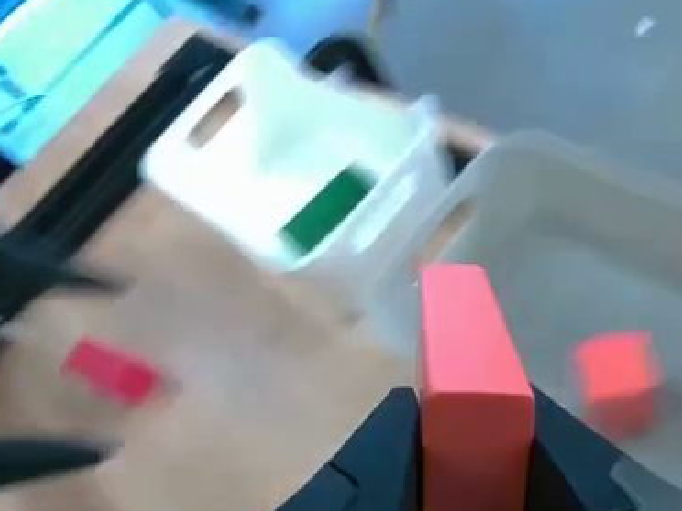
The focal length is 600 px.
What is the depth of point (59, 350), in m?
0.497
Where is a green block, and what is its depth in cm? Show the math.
Location: (325, 211)
Opposite edges: (292, 243), (363, 175)
Size in pixels = √((363 - 292)² + (243 - 175)²) = 98 px
Real size ≈ 7.5 cm
Distance from the camera = focal length · real size / size in pixels = 600 · 7.5 / 98 = 45.9 cm
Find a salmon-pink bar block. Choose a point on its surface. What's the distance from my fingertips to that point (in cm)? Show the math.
Where the fingertips would meet: at (454, 411), depth ≈ 10.9 cm
Salmon-pink bar block: at (466, 391), depth ≈ 8.4 cm
Forward = object depth - fingertip depth = 8.4 - 10.9 = -2.5 cm
Right of the fingertips ≈ -0.1 cm
Down from the fingertips ≈ -0.7 cm
Total distance = √(forward² + right² + down²) = √((-2.5)² + (-0.1)² + (-0.7)²) = 2.6 cm
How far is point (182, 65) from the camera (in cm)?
59.5
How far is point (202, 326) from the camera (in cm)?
45.7
